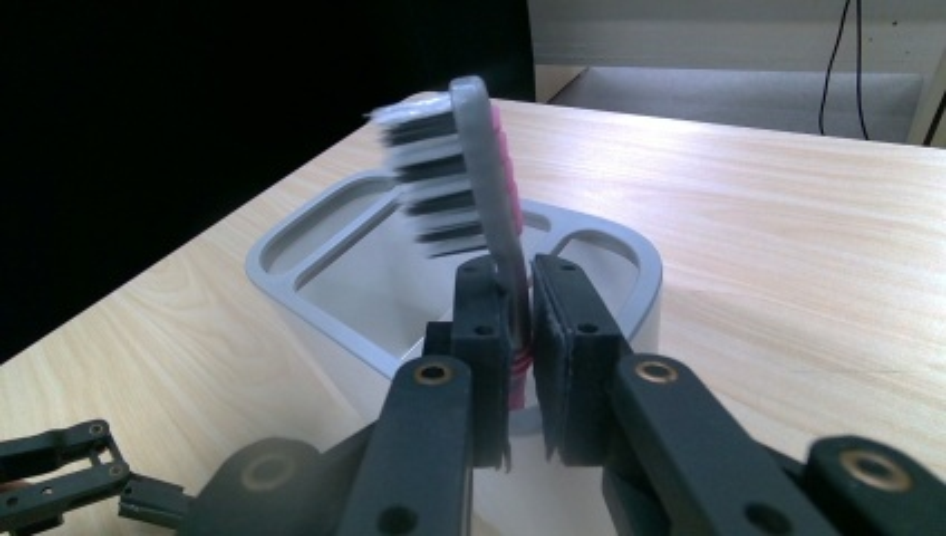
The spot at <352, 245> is 10.5 centimeters above the table.
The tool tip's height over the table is 13.0 centimeters.
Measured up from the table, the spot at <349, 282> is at 9.2 centimeters.
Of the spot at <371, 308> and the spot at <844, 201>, the spot at <844, 201> is lower.
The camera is 21.0 centimeters above the table.
